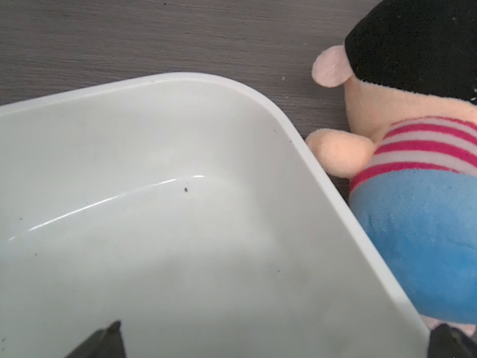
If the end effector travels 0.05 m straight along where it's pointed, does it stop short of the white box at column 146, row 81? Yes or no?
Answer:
yes
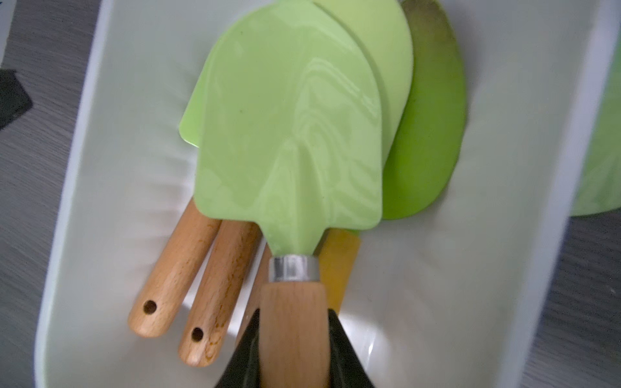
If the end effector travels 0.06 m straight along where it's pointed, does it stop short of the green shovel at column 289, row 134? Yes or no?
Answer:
no
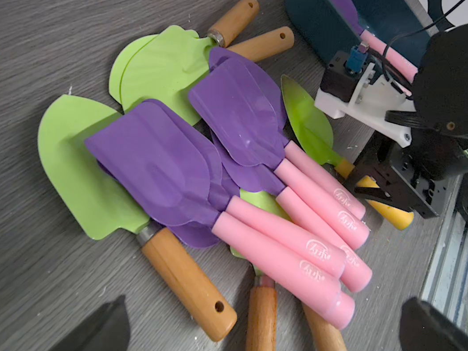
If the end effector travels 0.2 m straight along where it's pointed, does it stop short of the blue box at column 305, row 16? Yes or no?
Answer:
yes
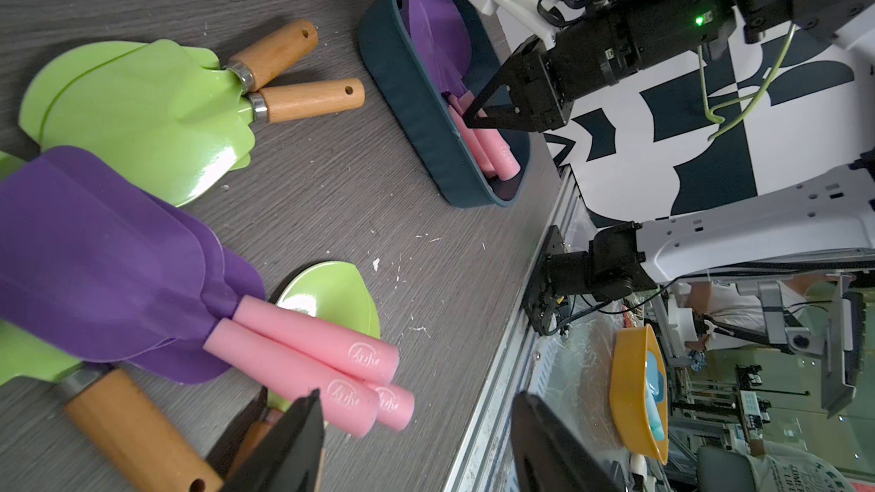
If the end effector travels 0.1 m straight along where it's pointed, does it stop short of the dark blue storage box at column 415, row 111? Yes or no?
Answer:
yes
